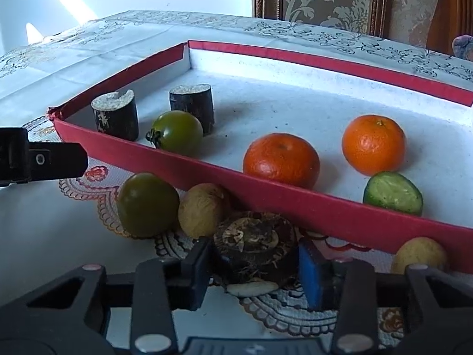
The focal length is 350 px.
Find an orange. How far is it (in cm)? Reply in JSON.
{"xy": [373, 142], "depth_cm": 20.4}
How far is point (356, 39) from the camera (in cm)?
51.3
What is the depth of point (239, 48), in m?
0.346
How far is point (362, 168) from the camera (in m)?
0.211
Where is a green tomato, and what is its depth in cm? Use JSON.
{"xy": [175, 131], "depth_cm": 22.0}
